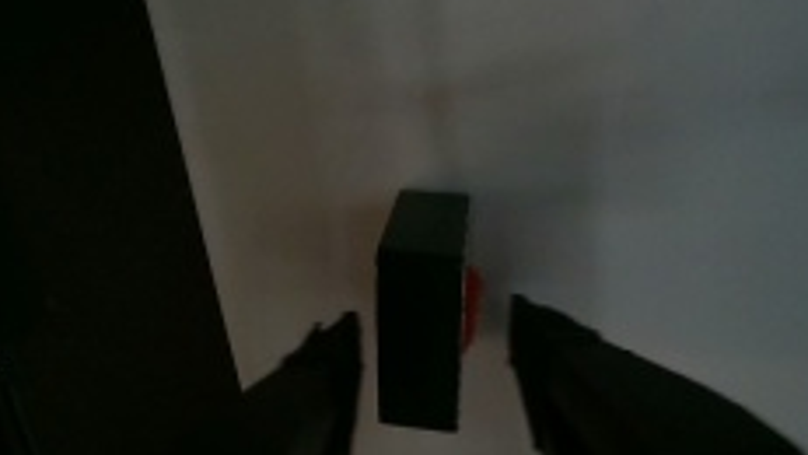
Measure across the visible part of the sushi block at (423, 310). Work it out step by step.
Real span ≈ 2.1 cm
Endpoints: (379, 308), (460, 312)
Span in pixels = √((460 − 379)² + (312 − 308)²) = 81 px
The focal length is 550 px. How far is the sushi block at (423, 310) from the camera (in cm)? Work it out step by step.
Distance = focal length × real span ÷ span in pixels = 550 × 2.1 ÷ 81 = 14.3 cm
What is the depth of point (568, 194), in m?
0.163
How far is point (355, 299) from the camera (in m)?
0.184
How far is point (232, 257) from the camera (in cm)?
18.6
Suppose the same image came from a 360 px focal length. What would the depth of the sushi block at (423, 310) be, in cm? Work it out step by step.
Distance = focal length × real span ÷ span in pixels = 360 × 2.1 ÷ 81 = 9.3 cm
